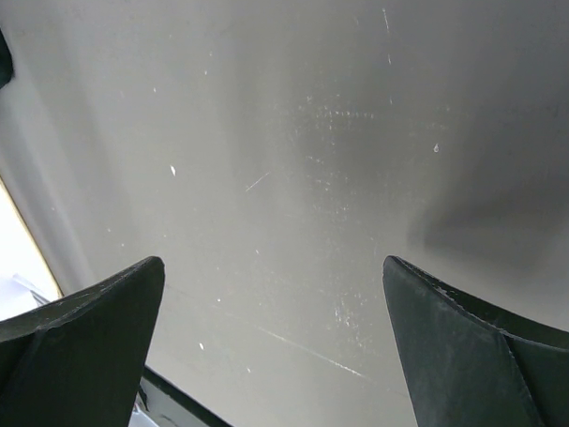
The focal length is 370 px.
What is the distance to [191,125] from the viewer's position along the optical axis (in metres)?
0.209

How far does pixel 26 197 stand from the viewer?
47.3 cm

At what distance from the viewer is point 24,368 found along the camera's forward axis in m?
0.067

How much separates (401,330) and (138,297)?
91mm

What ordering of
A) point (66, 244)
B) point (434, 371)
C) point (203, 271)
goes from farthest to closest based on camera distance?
point (66, 244) > point (203, 271) > point (434, 371)

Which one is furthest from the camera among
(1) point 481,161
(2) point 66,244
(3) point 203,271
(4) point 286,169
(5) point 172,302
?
(2) point 66,244

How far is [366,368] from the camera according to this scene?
0.704ft

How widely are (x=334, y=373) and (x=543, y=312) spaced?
136 millimetres

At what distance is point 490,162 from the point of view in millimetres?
124

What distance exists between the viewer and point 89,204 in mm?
352

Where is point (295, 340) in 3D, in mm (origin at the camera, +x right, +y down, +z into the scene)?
(8, 85, 245)

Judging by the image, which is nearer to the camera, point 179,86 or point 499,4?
point 499,4

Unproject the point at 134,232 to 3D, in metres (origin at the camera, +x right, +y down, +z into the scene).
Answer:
(-0.131, 0.016, 0.320)

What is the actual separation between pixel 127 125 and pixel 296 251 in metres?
0.148

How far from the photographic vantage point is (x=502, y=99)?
11.4 centimetres

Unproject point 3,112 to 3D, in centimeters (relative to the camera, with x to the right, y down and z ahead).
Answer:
(-29.7, -10.7, 38.2)

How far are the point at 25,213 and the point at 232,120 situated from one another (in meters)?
0.473

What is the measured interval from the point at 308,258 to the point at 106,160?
193 millimetres

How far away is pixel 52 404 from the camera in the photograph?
7.5 cm

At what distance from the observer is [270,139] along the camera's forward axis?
0.179 m

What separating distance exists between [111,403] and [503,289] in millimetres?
142

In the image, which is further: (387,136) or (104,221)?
(104,221)

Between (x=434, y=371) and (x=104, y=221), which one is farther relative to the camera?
(x=104, y=221)
